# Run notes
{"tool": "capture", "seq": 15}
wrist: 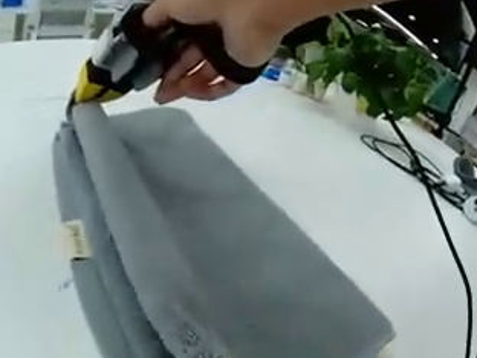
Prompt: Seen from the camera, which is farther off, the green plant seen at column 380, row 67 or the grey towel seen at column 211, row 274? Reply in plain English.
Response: the green plant

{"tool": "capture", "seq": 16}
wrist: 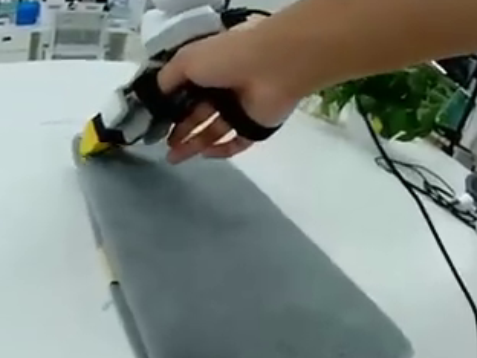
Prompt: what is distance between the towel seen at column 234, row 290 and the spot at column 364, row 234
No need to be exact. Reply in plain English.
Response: They're about 23 centimeters apart.

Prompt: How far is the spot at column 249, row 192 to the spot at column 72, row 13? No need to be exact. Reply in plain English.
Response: Approximately 265 centimeters.

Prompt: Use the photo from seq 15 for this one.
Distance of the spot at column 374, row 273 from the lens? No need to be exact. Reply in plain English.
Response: The depth is 29 centimeters.

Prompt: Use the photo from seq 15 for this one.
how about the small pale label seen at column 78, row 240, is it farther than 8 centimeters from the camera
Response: yes

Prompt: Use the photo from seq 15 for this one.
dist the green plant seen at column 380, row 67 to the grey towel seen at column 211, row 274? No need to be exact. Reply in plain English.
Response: I get 73 centimeters.

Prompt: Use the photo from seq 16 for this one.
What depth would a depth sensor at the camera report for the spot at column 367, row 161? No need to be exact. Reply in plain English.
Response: 71 centimeters from the camera.

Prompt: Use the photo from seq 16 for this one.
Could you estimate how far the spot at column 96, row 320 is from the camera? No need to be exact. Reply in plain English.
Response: Close to 17 centimeters.

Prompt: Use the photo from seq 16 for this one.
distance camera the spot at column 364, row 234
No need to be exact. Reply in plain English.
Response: About 39 centimeters.

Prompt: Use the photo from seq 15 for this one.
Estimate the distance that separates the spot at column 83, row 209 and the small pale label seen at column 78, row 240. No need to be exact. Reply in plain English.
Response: That's roughly 3 centimeters.

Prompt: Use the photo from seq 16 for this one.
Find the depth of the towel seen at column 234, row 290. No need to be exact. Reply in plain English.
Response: I'd estimate 22 centimeters.

